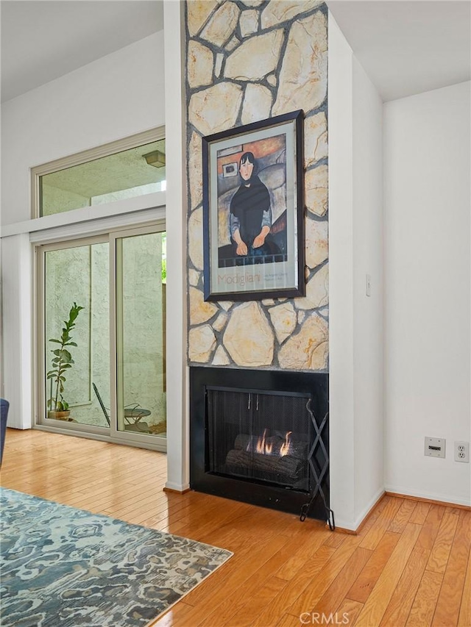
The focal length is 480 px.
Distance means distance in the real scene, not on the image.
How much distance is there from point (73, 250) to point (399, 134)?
3152mm

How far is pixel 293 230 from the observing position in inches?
102

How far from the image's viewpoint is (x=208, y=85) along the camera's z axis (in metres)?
2.96

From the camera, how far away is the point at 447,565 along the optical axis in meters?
2.02

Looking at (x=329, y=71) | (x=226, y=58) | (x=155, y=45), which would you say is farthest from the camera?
(x=155, y=45)

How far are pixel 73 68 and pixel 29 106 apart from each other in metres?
0.77

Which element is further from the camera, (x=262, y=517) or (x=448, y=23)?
(x=262, y=517)

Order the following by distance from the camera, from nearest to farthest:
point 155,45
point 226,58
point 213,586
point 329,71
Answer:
point 213,586 → point 329,71 → point 226,58 → point 155,45

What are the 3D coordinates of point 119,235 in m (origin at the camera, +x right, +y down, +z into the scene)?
(-1.01, -0.68, 4.17)

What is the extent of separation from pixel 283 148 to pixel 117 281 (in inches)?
84.0

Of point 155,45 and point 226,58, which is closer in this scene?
point 226,58

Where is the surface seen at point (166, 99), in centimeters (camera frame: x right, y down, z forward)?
(-44, -138, 306)

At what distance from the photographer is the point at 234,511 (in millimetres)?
2627

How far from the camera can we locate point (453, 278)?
2.68 metres

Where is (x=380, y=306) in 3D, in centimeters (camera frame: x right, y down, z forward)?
(86, -4, 284)

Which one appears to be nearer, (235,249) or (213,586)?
(213,586)

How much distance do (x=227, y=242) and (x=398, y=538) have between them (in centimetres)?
180

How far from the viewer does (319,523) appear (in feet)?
8.03

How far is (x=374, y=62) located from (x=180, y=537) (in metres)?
2.55

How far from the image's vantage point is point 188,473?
2975mm

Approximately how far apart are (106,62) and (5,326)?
2.78 metres

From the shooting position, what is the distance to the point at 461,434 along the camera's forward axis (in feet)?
8.70

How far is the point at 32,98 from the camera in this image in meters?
4.87
